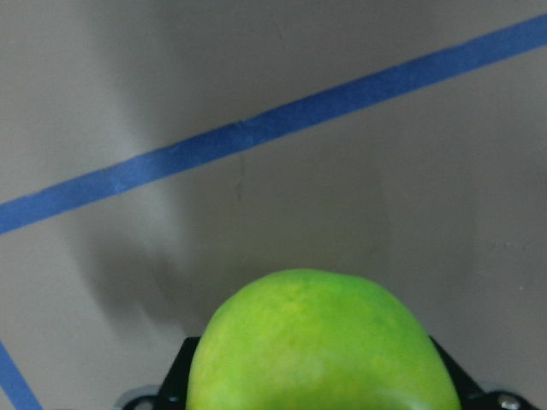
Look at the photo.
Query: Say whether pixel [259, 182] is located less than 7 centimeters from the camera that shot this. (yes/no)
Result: No
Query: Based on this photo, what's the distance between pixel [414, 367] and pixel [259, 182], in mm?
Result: About 82 millimeters.
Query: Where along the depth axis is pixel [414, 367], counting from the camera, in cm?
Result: Estimated at 11.5 centimeters.
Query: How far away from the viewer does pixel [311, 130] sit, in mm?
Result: About 148 millimeters.
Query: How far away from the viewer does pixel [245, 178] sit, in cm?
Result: Its depth is about 15.2 centimeters.
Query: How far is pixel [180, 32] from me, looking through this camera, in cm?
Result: Around 13.6 centimeters.
